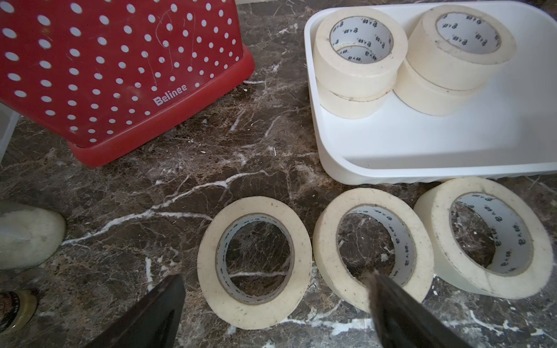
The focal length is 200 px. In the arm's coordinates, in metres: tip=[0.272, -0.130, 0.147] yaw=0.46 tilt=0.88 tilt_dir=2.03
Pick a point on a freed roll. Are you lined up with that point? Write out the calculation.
Freed roll: pixel (476, 38)
Spot straight below the gripper: (277, 273)
Error right in the image: about 0.284 m
Error up in the image: about 0.283 m
Image right, in the arm's axes = (cos(yaw), sin(yaw)) = (cos(0.46), sin(0.46)) = (0.896, 0.444)
Image up, in the arm's axes = (-sin(yaw), cos(yaw)) = (-0.444, 0.896)
Move = error right * image right + error up * image up = 0.284 * (0.896, 0.444) + 0.283 * (-0.444, 0.896) = (0.129, 0.380) m
Goal = tip + move = (0.272, -0.130) + (0.129, 0.380) = (0.401, 0.250) m
Length of the move = sqrt(0.129^2 + 0.380^2) = 0.401 m
Lined up (within 0.02 m)? 0.401 >= 0.02, so no
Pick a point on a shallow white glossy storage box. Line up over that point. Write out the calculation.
Shallow white glossy storage box: pixel (496, 139)
Spot straight below the gripper: (277, 273)
Error right in the image: about 0.317 m
Error up in the image: about 0.163 m
Image right, in the arm's axes = (cos(yaw), sin(yaw)) = (cos(0.46), sin(0.46)) = (0.896, 0.444)
Image up, in the arm's axes = (-sin(yaw), cos(yaw)) = (-0.444, 0.896)
Move = error right * image right + error up * image up = 0.317 * (0.896, 0.444) + 0.163 * (-0.444, 0.896) = (0.212, 0.287) m
Goal = tip + move = (0.272, -0.130) + (0.212, 0.287) = (0.484, 0.157) m
Length of the move = sqrt(0.212^2 + 0.287^2) = 0.357 m
Lined up to begin with (within 0.02 m)? 0.357 >= 0.02, so no
